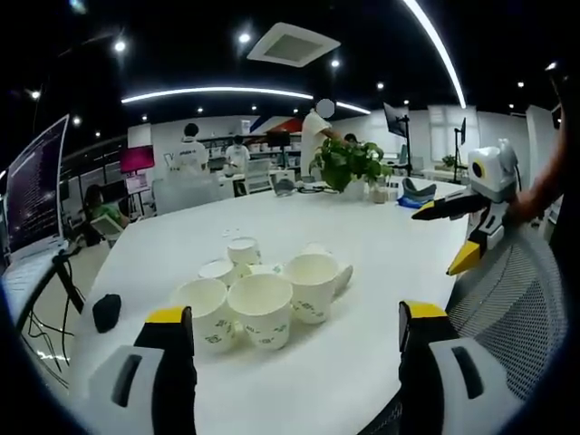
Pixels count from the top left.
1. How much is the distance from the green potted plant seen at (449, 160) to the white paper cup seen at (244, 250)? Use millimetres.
4534 mm
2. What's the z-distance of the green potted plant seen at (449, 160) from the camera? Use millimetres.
3004 mm
